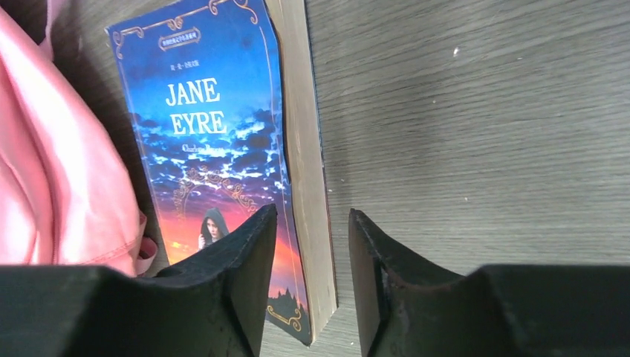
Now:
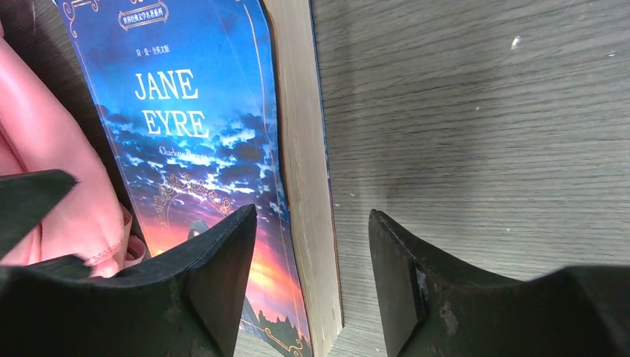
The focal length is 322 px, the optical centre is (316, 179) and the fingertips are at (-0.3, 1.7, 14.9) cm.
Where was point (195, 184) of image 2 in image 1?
[211, 174]
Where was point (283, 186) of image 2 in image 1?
[286, 165]
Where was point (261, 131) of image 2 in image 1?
[269, 122]
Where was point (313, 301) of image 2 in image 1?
[310, 271]
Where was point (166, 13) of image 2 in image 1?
[198, 36]
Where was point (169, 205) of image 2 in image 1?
[187, 197]
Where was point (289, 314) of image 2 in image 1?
[289, 285]
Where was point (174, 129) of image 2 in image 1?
[197, 128]
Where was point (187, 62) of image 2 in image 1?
[212, 73]
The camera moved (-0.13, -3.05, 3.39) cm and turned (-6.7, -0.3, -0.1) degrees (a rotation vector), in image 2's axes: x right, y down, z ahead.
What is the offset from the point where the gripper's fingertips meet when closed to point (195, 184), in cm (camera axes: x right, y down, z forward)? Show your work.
In image 1: (211, 174)
Lens distortion: small
Corrected for the turn = (211, 174) rotated by (6.7, 0.3, 0.1) degrees = (212, 136)
Parallax in y = 136 - 184 = -48 px
Pixels from centre = 136 - 179 = -43 px
Depth = (focal length * move down - pixels from centre * move ahead) / parallax = (322 * (-3.05) - (-43) * 3.39) / (-48) = (-982.1 - (-145.77)) / (-48) = -836.33 / (-48) = 17.4 cm
Right of the camera = (x - centre x) * depth / focal length = (195 - 316) * 17.4 / 322 = -6.5 cm
Down from the camera = (y - centre y) * depth / focal length = (184 - 179) * 17.4 / 322 = 0.3 cm
Offset = (right, down, depth) - fingertips = (-6.5, 0.3, 17.4) - (-0.3, 1.7, 14.9) = (-6.2, -1.4, 2.5) cm
Would the fingertips close on that exact spot? no
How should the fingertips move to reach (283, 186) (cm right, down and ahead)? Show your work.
In image 1: (286, 165)
Lens distortion: small
Corrected for the turn = (286, 165) rotated by (6.7, 0.3, 0.1) degrees = (287, 127)
Parallax in y = 127 - 186 = -59 px
Pixels from centre = 127 - 179 = -52 px
Depth = (focal length * move down - pixels from centre * move ahead) / parallax = (322 * (-3.05) - (-52) * 3.39) / (-59) = (-982.1 - (-176.28)) / (-59) = -805.82 / (-59) = 13.7 cm
Right of the camera = (x - centre x) * depth / focal length = (283 - 316) * 13.7 / 322 = -1.4 cm
Down from the camera = (y - centre y) * depth / focal length = (186 - 179) * 13.7 / 322 = 0.3 cm
Offset = (right, down, depth) - fingertips = (-1.4, 0.3, 13.7) - (-0.3, 1.7, 14.9) = (-1.1, -1.4, -1.2) cm
Would the fingertips close on that exact spot? no
